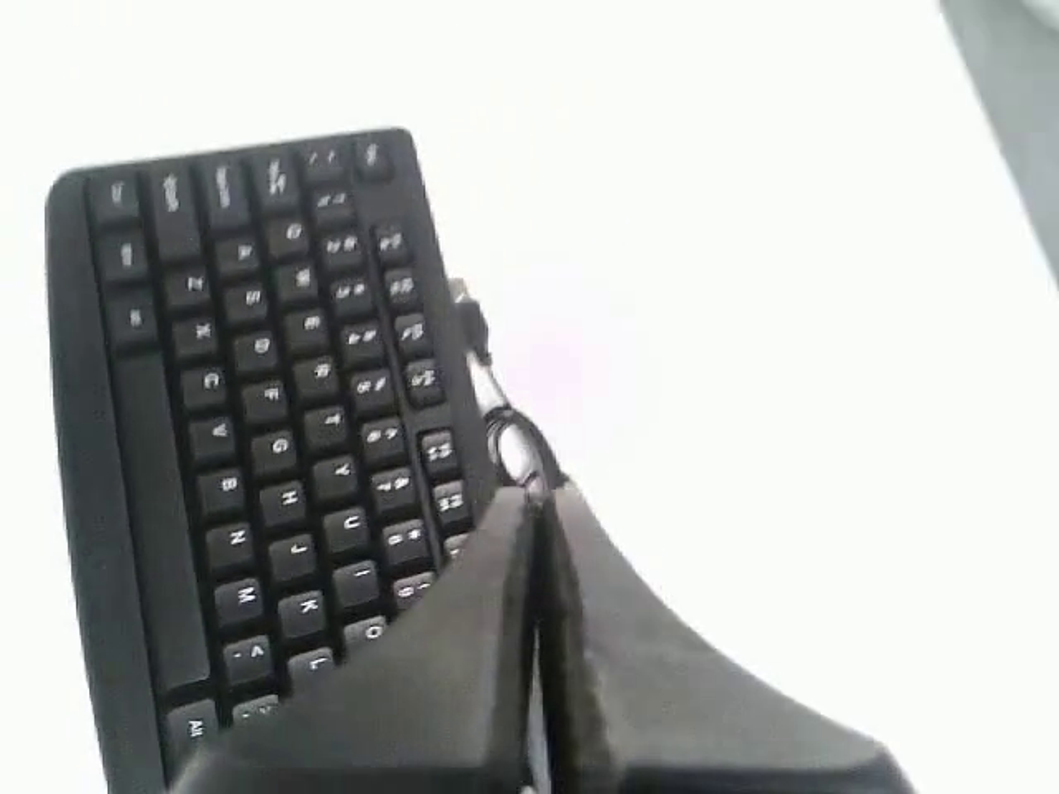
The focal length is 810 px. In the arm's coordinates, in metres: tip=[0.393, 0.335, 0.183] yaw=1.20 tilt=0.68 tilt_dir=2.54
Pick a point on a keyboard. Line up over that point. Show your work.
Keyboard: at (277, 470)
Spot straight below the gripper: (421, 607)
Offset right in the image ≈ -0.056 m
Offset up in the image ≈ 0.046 m
Image right, in the arm's axes = (cos(yaw), sin(yaw)) = (cos(1.20), sin(1.20)) = (0.362, 0.932)
Image up, in the arm's axes = (-sin(yaw), cos(yaw)) = (-0.932, 0.362)
Move = offset right × image right + offset up × image up = -0.056 × (0.362, 0.932) + 0.046 × (-0.932, 0.362) = (-0.063, -0.036) m
Goal = tip + move = (0.393, 0.335) + (-0.063, -0.036) = (0.330, 0.299) m
Length of the move = √((-0.063)² + (-0.036)²) = 0.073 m
Lined up before the move (within 0.02 m)? 0.073 ≥ 0.02, so no
